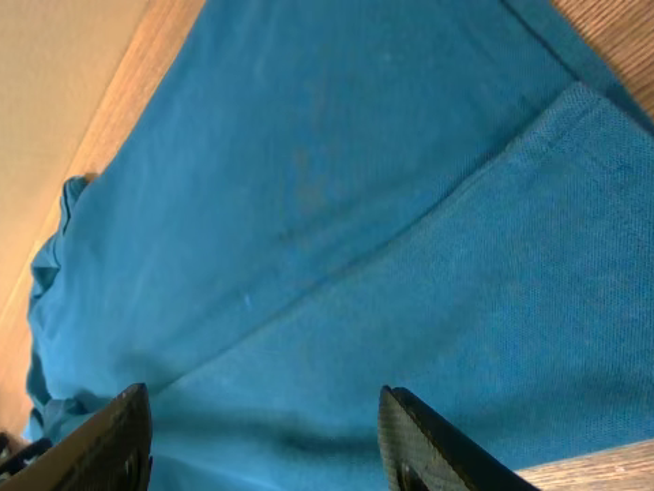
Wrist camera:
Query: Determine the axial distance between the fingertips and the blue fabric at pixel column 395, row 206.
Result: 15.5cm.
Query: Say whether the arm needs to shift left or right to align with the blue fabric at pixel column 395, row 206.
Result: Hmm, right.
